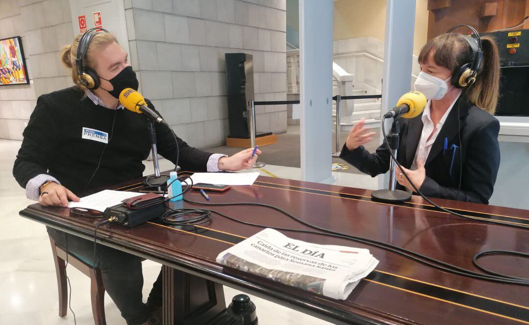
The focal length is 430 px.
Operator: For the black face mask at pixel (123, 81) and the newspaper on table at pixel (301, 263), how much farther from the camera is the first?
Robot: roughly 2.1 ft
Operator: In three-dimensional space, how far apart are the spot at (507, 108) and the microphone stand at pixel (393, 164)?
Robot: roughly 3.9 ft
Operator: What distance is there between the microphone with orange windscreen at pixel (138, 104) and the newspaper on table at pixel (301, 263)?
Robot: roughly 2.7 ft
